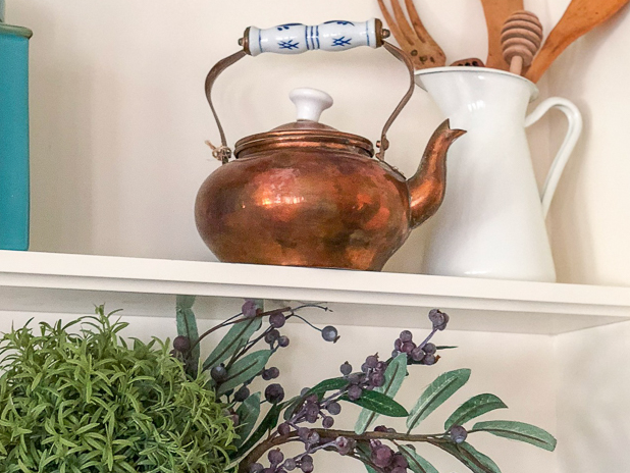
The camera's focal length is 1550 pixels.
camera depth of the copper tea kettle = 1.14 m
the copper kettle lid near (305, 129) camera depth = 1.17 m
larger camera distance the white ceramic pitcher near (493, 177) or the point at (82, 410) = The white ceramic pitcher near (493, 177)
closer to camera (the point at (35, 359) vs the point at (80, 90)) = The point at (35, 359)
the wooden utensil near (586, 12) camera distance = 1.28 m
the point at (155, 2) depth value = 1.27 m
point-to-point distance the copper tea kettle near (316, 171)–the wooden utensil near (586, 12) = 0.31 m
